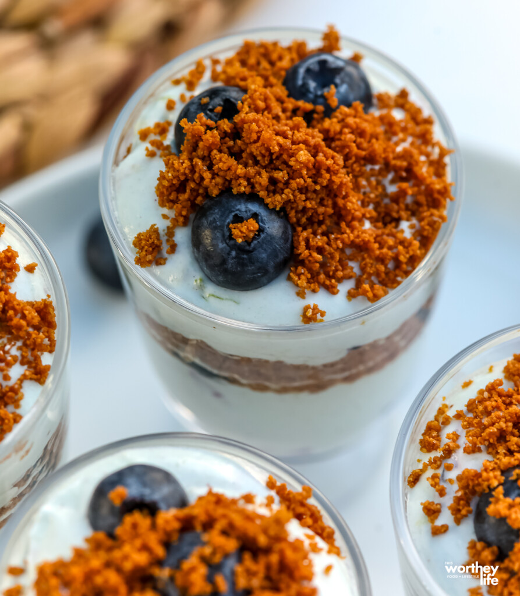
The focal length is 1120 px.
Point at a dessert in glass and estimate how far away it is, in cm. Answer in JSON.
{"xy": [281, 231], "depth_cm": 18.0}
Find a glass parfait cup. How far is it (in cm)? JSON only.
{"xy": [278, 359], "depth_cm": 18.7}
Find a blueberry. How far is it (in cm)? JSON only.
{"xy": [244, 253], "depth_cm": 17.8}
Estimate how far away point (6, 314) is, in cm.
17.6
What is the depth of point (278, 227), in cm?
18.0
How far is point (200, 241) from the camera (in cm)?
18.1
